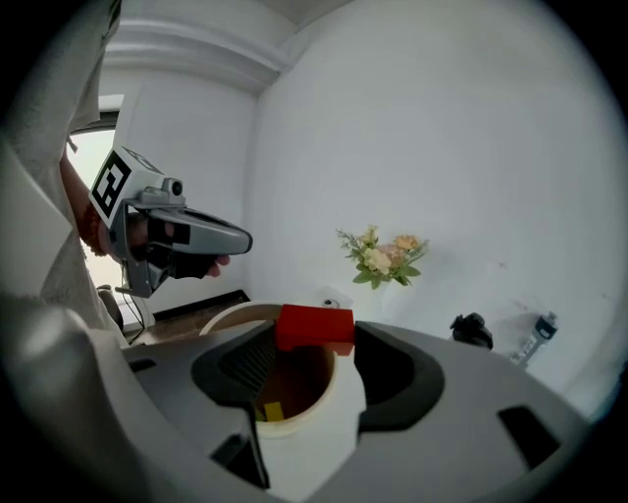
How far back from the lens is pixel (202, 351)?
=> 0.046 meters.
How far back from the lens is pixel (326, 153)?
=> 0.543 meters.
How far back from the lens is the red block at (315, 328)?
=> 0.097 meters.
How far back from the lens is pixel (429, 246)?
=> 0.351 meters.
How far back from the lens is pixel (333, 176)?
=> 0.540 meters.
